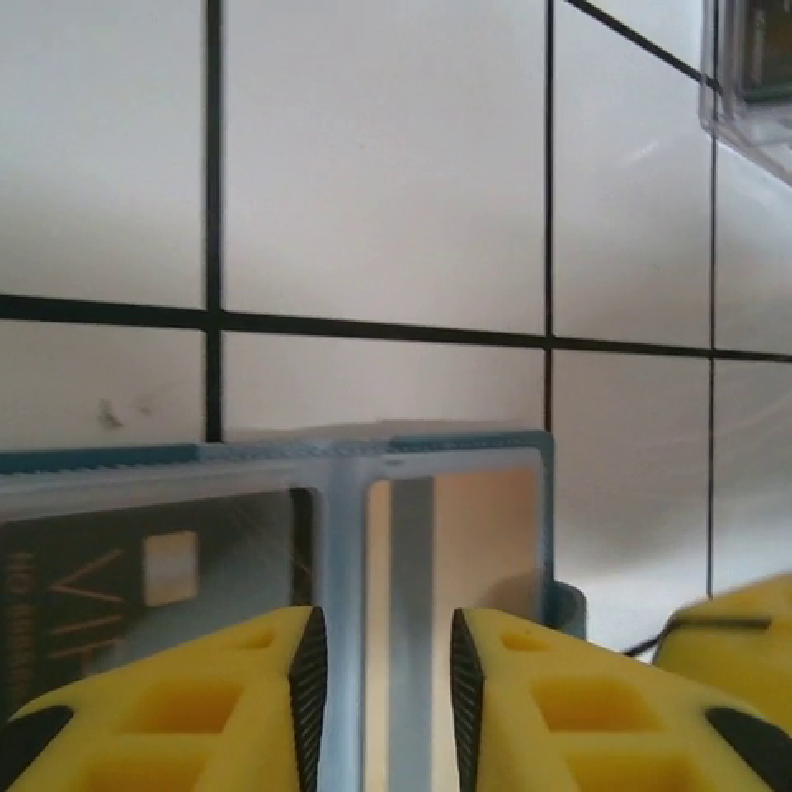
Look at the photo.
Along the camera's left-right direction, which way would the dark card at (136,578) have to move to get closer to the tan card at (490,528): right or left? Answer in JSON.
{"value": "right"}
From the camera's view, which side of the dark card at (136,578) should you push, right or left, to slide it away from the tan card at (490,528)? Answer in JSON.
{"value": "right"}
